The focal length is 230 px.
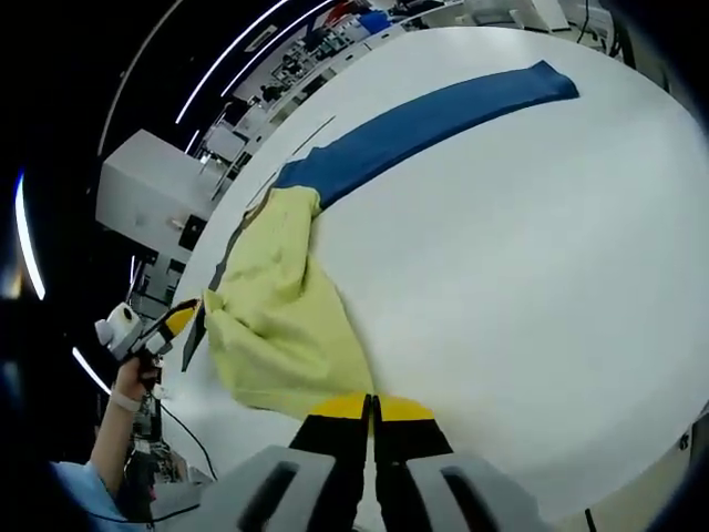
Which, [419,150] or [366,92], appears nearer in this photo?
[419,150]

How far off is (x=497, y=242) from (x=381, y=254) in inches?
3.09

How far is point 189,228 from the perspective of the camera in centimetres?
201.3

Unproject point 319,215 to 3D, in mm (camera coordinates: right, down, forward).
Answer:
(-50, -71, 235)

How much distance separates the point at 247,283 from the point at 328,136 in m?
0.265

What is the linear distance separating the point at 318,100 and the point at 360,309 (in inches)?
29.42

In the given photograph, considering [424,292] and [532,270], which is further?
[424,292]

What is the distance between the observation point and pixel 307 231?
22.2 centimetres

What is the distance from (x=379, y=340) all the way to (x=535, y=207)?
0.121 meters

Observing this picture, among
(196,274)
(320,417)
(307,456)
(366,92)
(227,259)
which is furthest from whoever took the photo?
(196,274)

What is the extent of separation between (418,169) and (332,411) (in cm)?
17.7

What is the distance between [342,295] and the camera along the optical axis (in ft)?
0.552

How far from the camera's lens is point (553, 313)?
0.081 metres

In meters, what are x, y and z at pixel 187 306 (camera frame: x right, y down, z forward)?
(-0.265, 0.035, 0.270)

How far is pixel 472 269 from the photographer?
0.116 metres

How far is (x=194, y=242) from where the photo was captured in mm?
2146

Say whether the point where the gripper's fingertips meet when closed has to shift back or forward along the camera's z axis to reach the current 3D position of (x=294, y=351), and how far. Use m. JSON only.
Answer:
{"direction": "forward", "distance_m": 0.043}

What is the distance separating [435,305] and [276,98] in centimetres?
574.3

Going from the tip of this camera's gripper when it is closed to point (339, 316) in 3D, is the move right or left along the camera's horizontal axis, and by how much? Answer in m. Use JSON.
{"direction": "left", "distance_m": 0.030}

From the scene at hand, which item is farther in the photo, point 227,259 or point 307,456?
point 227,259

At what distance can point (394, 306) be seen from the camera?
13.9cm

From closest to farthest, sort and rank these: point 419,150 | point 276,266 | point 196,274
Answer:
point 419,150, point 276,266, point 196,274

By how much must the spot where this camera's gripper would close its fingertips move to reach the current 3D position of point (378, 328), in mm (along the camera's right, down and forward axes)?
(-4, -27, 12)

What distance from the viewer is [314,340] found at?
156 mm

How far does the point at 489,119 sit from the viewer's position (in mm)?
141

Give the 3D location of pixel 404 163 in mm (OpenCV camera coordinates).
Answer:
(33, -104, 182)

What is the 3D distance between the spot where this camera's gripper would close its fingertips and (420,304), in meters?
0.047
